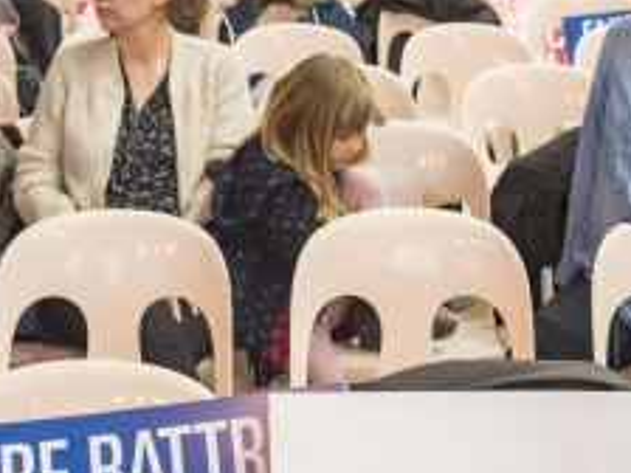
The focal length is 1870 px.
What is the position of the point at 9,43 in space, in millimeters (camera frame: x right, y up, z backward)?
(-949, 599, -5755)

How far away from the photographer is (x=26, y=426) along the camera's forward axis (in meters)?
2.16

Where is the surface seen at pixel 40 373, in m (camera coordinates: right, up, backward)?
(-0.40, -0.20, -2.71)

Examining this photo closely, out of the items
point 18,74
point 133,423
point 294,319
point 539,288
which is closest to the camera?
point 133,423

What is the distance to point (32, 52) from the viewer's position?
6057mm

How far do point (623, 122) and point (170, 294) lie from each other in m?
1.08

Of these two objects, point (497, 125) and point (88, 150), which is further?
point (497, 125)

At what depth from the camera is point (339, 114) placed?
386 cm

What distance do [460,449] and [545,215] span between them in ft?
7.56

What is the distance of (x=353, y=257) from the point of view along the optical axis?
3.61 metres

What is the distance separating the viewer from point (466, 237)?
3.61 m

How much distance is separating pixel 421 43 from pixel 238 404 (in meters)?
3.90

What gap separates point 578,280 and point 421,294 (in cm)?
58

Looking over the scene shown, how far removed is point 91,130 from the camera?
418 cm

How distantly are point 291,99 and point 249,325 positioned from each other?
476 mm

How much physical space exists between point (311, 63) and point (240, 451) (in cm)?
185

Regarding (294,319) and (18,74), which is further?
(18,74)

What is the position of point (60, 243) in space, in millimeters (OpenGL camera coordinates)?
(-493, -14, -3608)

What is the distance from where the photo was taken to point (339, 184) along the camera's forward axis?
395 cm

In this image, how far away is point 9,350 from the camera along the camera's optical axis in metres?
3.69

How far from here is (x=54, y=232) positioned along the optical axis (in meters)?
3.61

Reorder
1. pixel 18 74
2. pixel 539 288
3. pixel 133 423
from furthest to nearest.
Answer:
pixel 18 74, pixel 539 288, pixel 133 423
